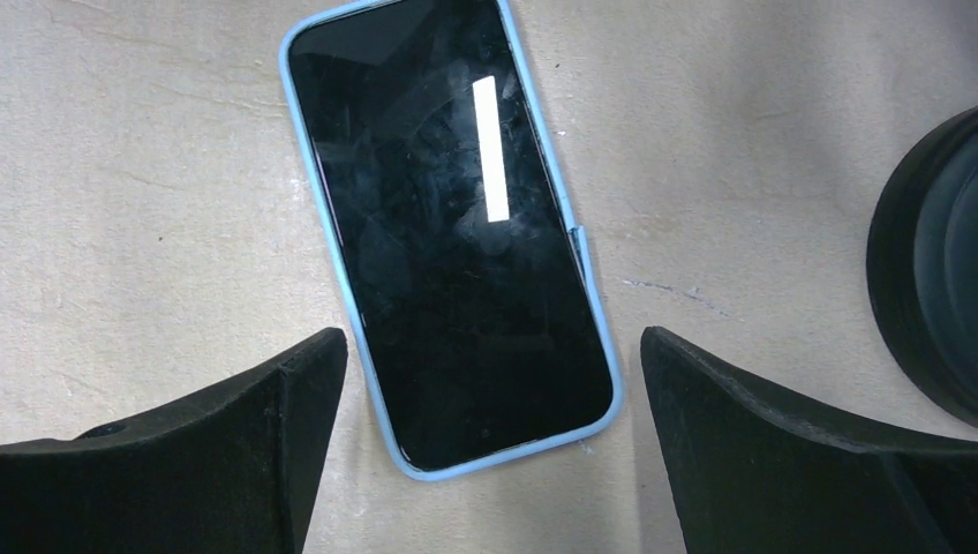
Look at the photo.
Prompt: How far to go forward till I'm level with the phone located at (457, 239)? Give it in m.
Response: Roughly 0.033 meters.

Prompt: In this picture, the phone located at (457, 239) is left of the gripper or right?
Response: My answer: left.

